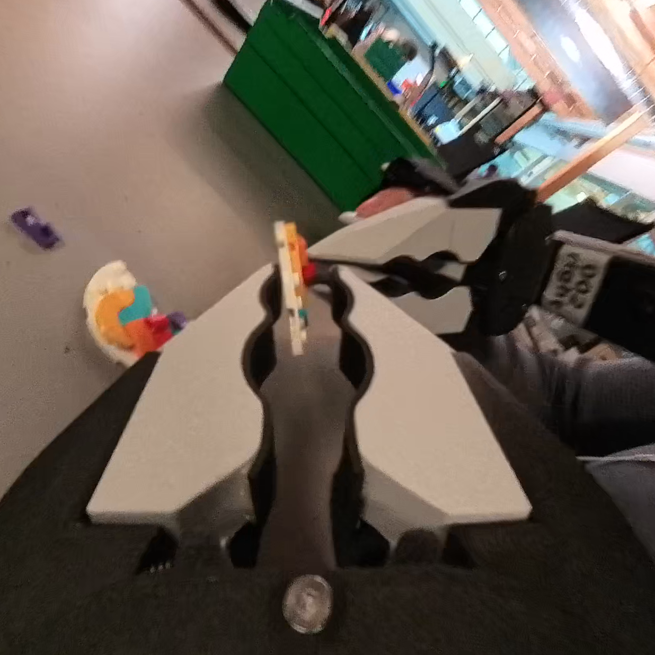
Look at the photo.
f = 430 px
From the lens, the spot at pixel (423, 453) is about 7.4 centimetres away.
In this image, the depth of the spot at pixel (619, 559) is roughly 6.1 centimetres.
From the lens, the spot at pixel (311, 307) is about 30.2 centimetres away.
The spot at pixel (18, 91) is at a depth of 20.4 centimetres.
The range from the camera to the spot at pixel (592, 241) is 23.5 centimetres.
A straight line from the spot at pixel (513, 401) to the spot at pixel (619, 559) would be 3.0 centimetres long.
